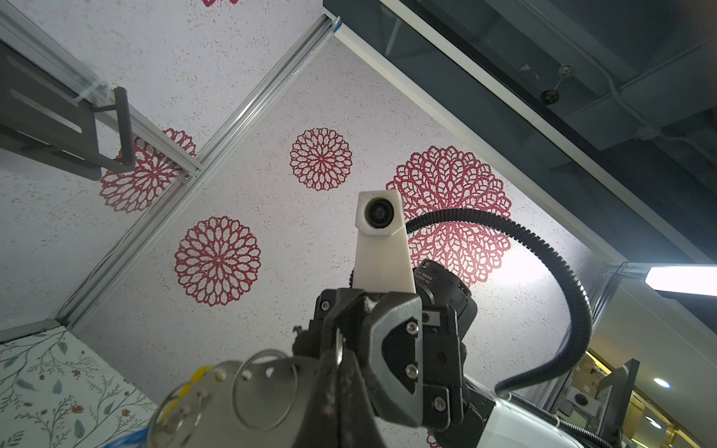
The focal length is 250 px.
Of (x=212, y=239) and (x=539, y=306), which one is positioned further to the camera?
(x=539, y=306)

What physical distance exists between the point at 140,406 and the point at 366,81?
2.926 feet

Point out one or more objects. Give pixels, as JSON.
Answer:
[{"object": "keyring", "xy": [263, 396]}]

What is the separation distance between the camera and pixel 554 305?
699mm

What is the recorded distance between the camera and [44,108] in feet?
0.905

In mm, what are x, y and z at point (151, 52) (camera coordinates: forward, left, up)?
(387, 286, 245)

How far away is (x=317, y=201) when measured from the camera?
2.216 ft

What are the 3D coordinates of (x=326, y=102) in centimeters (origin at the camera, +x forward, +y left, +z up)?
(70.8, 2.9, 31.6)

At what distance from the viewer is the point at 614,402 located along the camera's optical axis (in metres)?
0.564

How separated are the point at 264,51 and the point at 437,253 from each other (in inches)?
25.65

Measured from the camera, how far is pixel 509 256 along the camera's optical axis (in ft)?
2.308

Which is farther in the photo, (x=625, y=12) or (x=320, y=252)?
(x=625, y=12)

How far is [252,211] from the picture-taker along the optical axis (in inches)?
25.87

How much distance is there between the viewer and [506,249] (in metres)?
0.705

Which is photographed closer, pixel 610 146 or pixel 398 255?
pixel 398 255

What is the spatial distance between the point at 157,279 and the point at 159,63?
0.454 metres

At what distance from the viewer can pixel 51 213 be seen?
0.412 metres

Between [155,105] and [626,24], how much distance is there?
228.1cm
